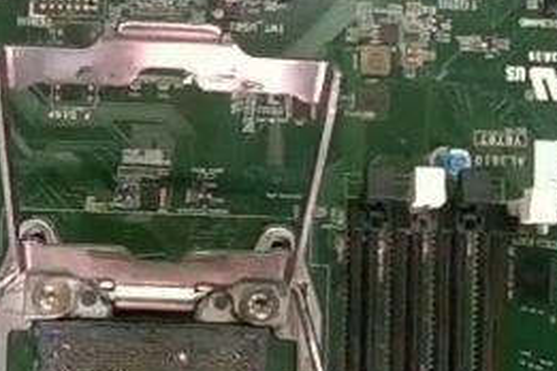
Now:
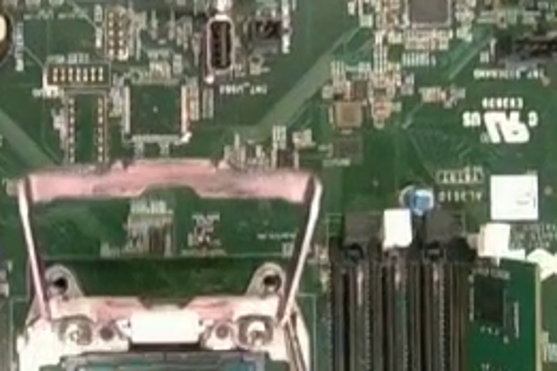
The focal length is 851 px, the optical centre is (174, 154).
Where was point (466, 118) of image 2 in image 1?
[509, 72]
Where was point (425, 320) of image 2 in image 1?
[456, 300]
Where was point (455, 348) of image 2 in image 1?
[489, 333]
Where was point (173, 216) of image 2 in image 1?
[171, 168]
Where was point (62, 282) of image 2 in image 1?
[40, 236]
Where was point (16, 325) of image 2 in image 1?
out of view
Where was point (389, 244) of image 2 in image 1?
[418, 204]
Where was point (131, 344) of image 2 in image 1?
[115, 310]
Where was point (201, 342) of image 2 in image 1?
[196, 311]
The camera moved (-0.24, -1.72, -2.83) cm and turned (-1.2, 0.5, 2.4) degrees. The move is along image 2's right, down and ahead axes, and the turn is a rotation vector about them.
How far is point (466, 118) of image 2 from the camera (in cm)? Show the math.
In image 1: (509, 72)
Lens distortion: small
With the camera's turn undone = (509, 72) rotated by (1.2, -0.5, -2.4) degrees = (497, 40)
Parallax in y = 40 - 118 = -78 px
Pixels from centre = 40 - 154 = -114 px
Depth = (focal length × move down - pixels from centre × move ahead) / parallax = (851 × (-1.72) - (-114) × (-2.83)) / (-78) = (-1463.72 - 322.62) / (-78) = -1786.34 / (-78) = 22.9 cm
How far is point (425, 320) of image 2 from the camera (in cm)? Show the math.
In image 1: (456, 300)
Lens distortion: small
With the camera's turn undone = (456, 300) rotated by (1.2, -0.5, -2.4) degrees = (452, 270)
Parallax in y = 270 - 320 = -50 px
Pixels from centre = 270 - 154 = 116 px
Depth = (focal length × move down - pixels from centre × move ahead) / parallax = (851 × (-1.72) - 116 × (-2.83)) / (-50) = (-1463.72 - (-328.28)) / (-50) = -1135.44 / (-50) = 22.7 cm
